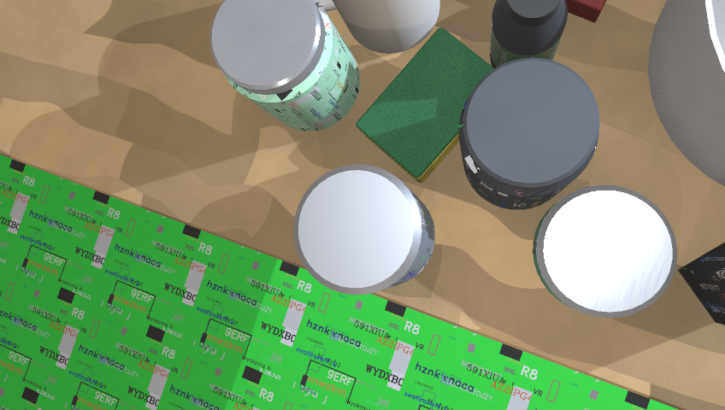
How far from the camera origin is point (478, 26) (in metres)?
0.44

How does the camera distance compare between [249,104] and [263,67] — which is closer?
[263,67]

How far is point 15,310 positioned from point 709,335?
144.3 cm

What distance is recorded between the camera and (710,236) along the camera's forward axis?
1.290ft

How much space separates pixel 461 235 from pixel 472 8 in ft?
0.55

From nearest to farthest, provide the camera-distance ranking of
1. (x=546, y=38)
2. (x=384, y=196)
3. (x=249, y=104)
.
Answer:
(x=384, y=196) < (x=546, y=38) < (x=249, y=104)

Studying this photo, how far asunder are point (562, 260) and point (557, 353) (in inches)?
2.87

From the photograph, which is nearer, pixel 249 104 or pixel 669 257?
pixel 669 257

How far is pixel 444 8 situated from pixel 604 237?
204 mm

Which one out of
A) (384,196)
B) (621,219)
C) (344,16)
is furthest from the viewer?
(344,16)

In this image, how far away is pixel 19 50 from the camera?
0.51 meters

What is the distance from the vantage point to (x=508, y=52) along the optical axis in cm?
37.1

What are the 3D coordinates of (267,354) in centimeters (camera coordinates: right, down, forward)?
(-20.2, 31.7, 124.9)

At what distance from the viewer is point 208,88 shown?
1.556 feet

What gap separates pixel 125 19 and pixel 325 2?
0.18m

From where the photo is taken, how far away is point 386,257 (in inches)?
12.72

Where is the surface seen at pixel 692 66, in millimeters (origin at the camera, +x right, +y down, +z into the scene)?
(184, -78, 328)

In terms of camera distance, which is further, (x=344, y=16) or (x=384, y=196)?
(x=344, y=16)

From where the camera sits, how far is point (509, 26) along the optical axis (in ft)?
1.14

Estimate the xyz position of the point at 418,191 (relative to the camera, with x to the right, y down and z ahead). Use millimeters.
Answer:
(41, -10, 434)

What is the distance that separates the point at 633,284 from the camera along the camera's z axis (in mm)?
367

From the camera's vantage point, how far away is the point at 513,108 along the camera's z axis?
311mm

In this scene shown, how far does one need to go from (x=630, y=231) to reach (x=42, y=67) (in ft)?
1.59
